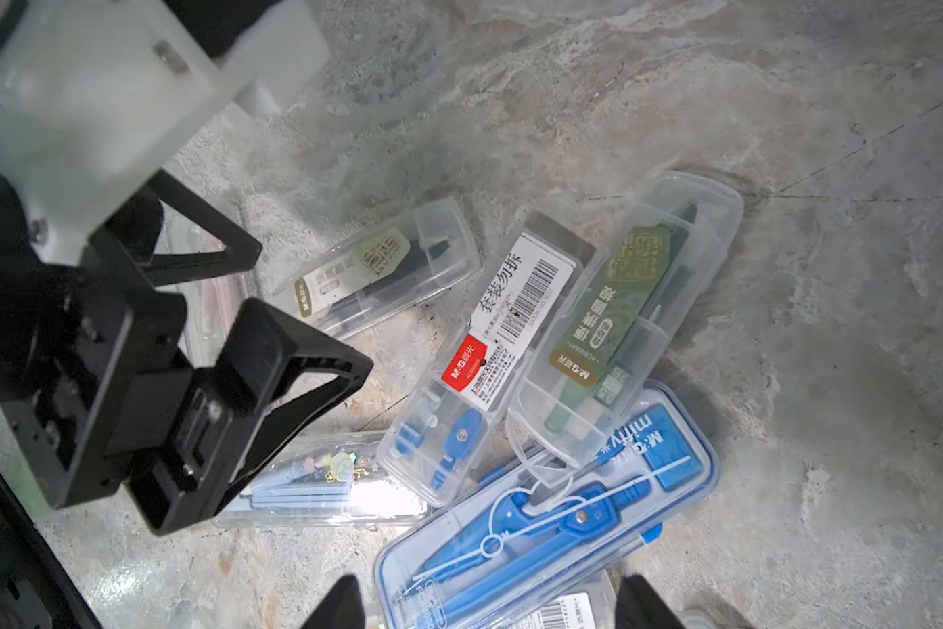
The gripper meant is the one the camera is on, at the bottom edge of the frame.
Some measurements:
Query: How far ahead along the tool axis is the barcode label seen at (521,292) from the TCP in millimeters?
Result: 141
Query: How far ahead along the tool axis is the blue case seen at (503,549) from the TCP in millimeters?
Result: 81
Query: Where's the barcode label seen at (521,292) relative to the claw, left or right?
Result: right
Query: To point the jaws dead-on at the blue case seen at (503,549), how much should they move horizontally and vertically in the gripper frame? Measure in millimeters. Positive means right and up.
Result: (+10, -80)
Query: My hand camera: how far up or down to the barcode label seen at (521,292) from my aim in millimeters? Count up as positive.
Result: +11
